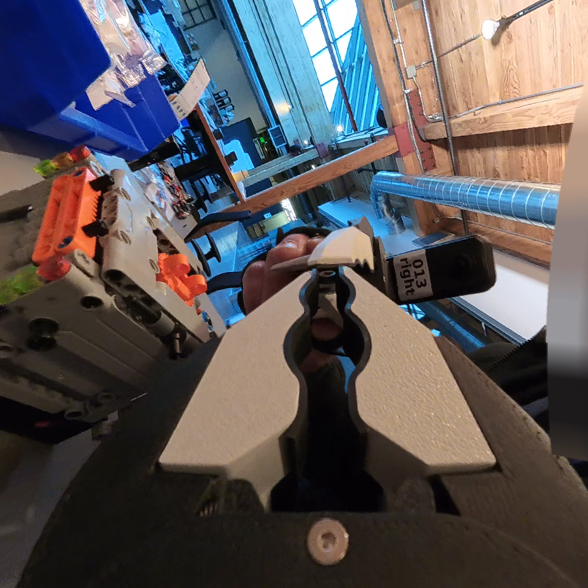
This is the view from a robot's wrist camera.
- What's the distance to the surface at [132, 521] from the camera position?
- Estimated at 5.7 cm.
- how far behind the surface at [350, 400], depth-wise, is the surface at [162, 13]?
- 504.6 cm behind.
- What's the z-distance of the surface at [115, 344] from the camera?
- It's about 13.3 cm away.
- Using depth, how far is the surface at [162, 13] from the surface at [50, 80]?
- Around 633.3 cm.
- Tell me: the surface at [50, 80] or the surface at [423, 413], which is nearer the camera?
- The surface at [423, 413] is closest.
